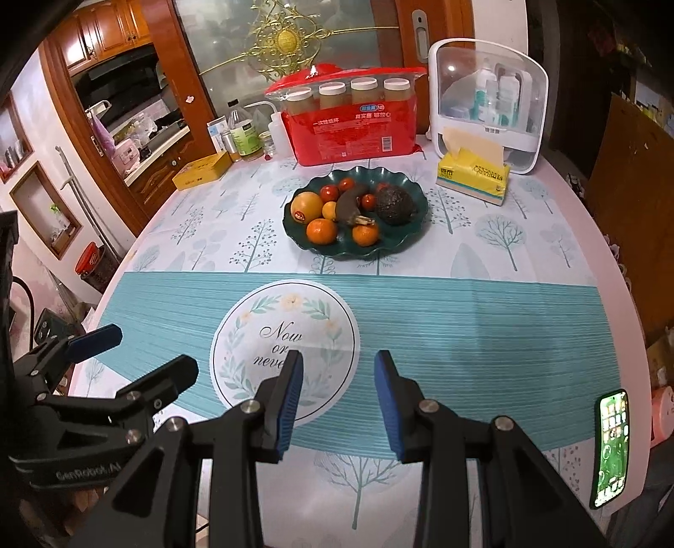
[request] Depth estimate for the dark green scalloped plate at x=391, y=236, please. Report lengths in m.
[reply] Close to 0.37 m.
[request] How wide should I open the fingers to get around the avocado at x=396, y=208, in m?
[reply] Best guess: 0.06 m.
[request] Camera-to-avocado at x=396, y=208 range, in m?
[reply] The depth is 0.35 m.
